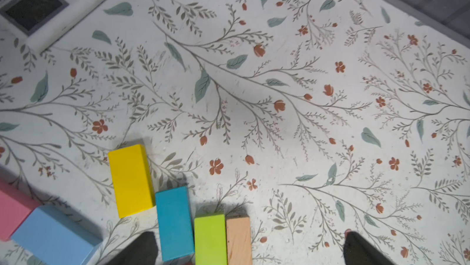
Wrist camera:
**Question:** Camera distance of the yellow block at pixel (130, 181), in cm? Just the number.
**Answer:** 19.2

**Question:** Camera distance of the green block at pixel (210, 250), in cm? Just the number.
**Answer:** 19.4

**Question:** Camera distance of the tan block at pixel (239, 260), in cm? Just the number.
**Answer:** 19.7

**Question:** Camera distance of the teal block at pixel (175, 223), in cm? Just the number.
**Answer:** 19.2

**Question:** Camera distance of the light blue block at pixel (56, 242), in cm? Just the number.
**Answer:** 17.2

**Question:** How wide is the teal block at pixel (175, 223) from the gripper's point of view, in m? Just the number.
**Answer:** 0.031

